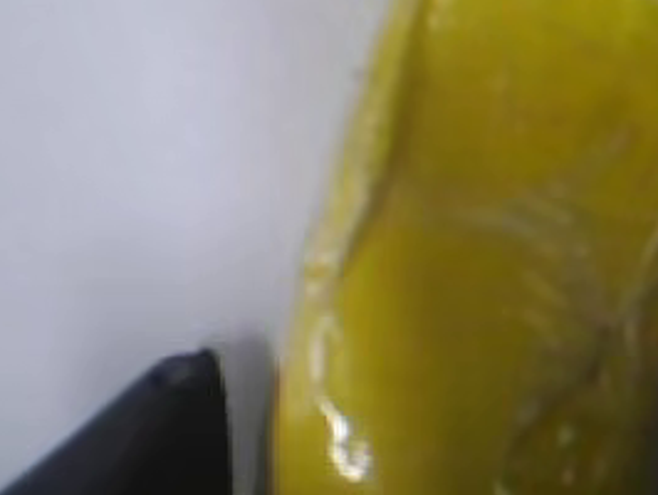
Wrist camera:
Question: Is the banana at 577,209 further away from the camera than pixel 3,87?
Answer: no

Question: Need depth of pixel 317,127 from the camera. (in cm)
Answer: 13.7

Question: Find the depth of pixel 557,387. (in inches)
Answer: 3.7

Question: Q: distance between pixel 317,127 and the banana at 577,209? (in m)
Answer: 0.050

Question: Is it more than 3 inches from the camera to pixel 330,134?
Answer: yes

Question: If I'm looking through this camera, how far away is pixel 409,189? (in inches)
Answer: 3.7

